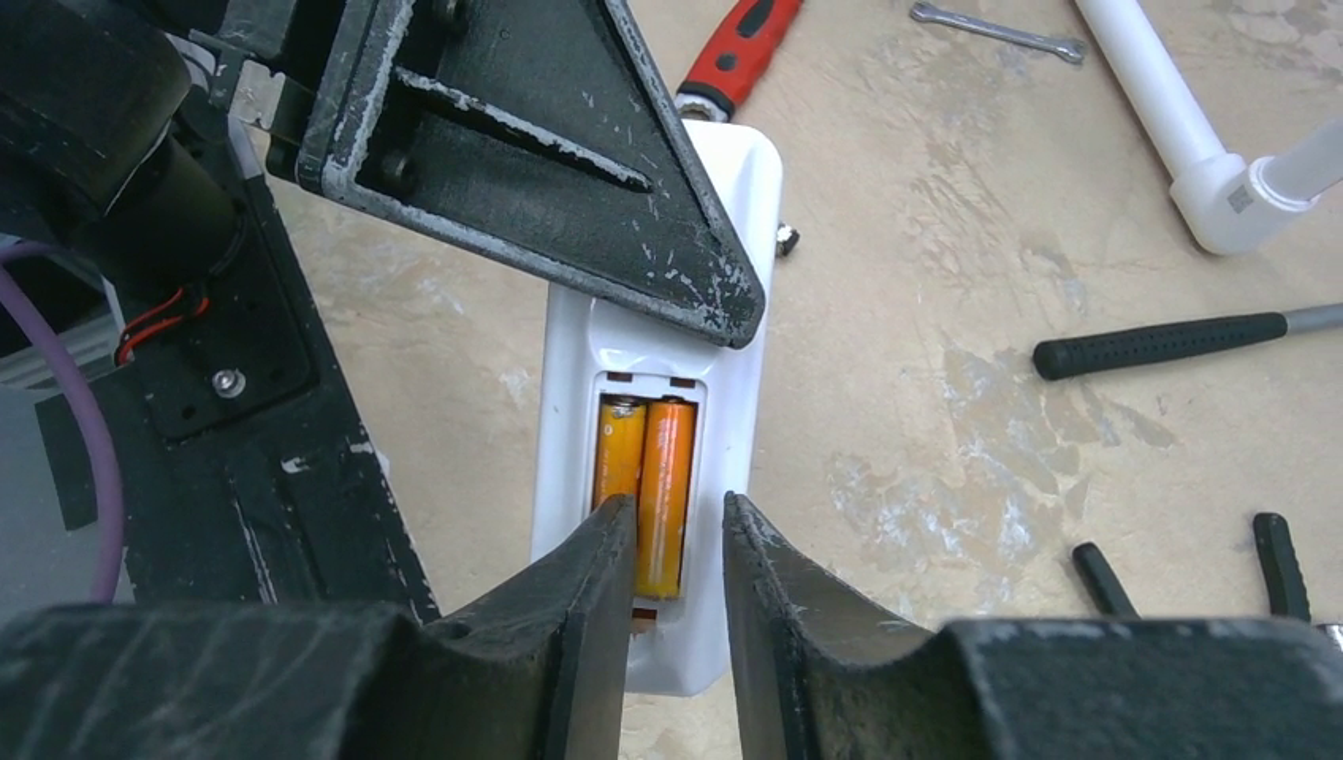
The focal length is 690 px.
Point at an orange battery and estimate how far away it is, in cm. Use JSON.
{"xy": [669, 439], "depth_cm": 14.9}
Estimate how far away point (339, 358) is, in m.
0.325
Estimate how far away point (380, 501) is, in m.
0.304
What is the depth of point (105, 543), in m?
0.237
